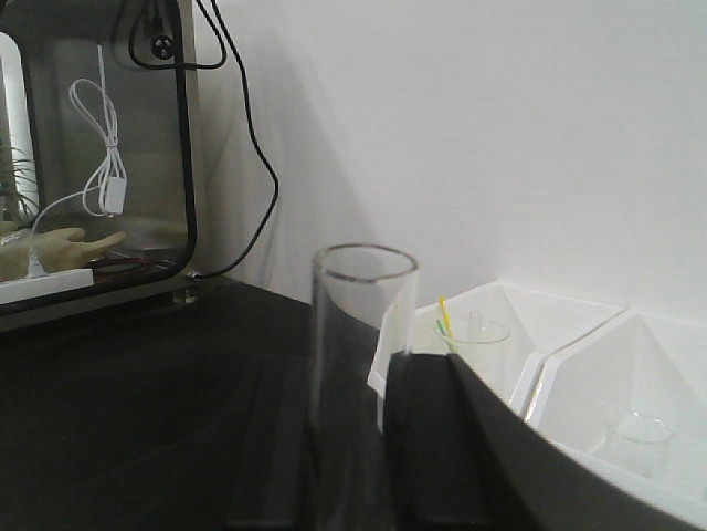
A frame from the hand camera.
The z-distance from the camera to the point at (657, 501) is 37 cm.
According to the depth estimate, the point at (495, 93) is 66 cm from the camera.
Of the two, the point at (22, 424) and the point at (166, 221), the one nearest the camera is the point at (22, 424).
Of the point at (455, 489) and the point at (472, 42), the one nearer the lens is the point at (455, 489).
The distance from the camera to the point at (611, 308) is 60 cm.
